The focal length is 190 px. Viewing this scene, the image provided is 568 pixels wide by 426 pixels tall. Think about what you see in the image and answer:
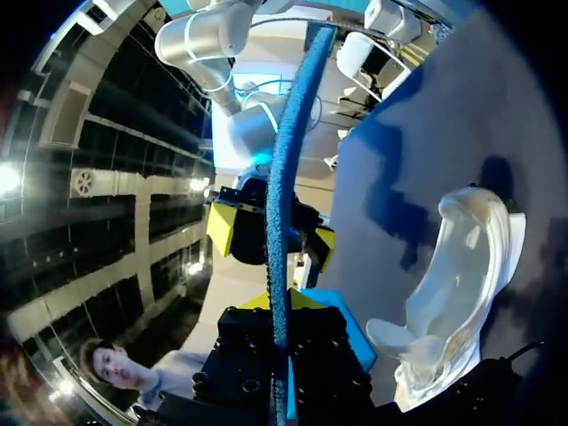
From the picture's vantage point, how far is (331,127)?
1.927 meters

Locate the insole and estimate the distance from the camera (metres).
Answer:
(286, 177), 0.054 metres

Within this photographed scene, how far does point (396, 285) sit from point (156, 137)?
4890mm

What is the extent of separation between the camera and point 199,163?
5242 mm

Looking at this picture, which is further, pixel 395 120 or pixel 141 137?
pixel 141 137

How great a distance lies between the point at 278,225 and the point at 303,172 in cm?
220.0

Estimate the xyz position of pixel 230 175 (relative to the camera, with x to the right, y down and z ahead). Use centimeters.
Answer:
(-64.4, -51.8, 221.4)

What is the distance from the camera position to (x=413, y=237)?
0.290 m

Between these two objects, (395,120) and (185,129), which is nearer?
(395,120)

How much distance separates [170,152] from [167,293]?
13.305 ft

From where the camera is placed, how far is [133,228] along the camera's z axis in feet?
10.933

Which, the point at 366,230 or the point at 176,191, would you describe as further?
the point at 176,191

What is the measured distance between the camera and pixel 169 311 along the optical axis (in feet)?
15.004

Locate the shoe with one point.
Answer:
(453,284)

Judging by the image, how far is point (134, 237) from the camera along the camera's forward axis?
3.371m

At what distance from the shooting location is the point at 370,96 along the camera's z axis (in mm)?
1511

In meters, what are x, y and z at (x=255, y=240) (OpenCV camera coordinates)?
(-0.035, 0.030, 0.238)

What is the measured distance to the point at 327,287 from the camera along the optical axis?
0.756 meters

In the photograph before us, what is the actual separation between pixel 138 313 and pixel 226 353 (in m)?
5.577
